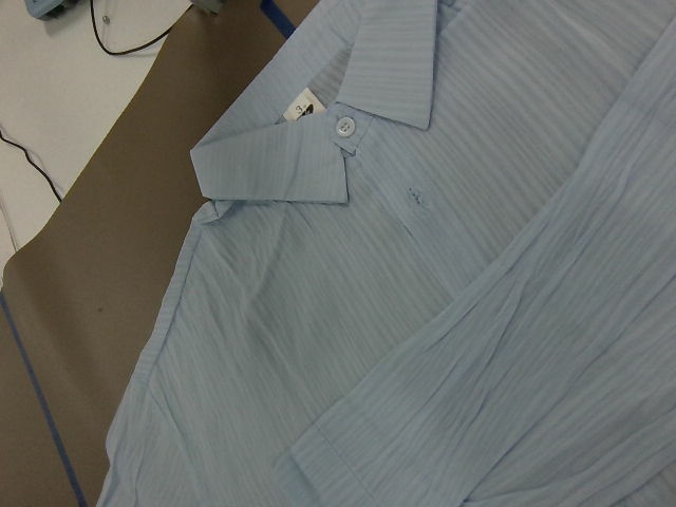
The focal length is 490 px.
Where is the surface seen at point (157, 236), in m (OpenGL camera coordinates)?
(-0.146, 0.013, -0.393)

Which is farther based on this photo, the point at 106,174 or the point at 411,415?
the point at 106,174

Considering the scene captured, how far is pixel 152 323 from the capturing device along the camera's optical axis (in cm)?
39.0

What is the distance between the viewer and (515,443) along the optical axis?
0.814 ft

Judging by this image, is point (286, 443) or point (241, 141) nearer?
point (286, 443)

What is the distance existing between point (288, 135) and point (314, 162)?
0.029 m

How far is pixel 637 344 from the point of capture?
0.222 metres

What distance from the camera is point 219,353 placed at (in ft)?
1.163

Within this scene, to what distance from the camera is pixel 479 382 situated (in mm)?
261

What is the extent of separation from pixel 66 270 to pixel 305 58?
0.300 metres

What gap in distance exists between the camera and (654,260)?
224mm

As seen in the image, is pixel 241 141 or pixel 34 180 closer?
pixel 241 141

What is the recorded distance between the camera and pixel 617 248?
0.232 m

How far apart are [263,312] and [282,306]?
0.016m

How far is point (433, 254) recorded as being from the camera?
27.8cm

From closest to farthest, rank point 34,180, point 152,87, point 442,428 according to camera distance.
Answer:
point 442,428
point 152,87
point 34,180

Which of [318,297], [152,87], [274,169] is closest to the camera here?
[318,297]

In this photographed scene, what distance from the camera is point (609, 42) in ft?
0.783

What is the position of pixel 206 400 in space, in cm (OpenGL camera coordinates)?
(-9.8, -10.9, -35.9)

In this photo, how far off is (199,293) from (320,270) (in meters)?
0.109

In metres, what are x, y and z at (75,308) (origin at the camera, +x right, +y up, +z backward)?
(-0.239, -0.052, -0.441)

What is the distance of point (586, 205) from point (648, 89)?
6.0 cm

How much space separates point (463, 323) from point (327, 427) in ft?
0.360
